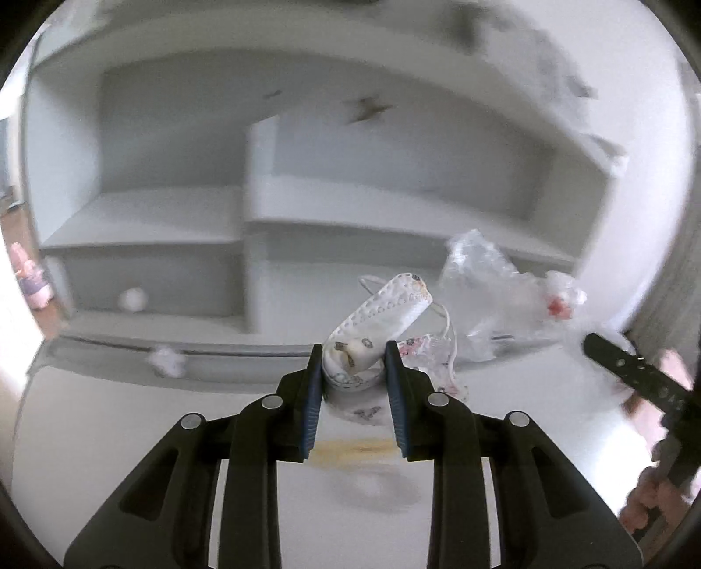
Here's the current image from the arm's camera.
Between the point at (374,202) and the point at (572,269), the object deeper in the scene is the point at (572,269).
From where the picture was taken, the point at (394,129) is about 30 centimeters away.
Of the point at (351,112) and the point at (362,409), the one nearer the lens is the point at (362,409).
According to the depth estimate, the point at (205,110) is 23 centimeters from the camera.
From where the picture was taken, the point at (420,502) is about 15 centimeters away.
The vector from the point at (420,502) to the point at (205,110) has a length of 44 centimeters.
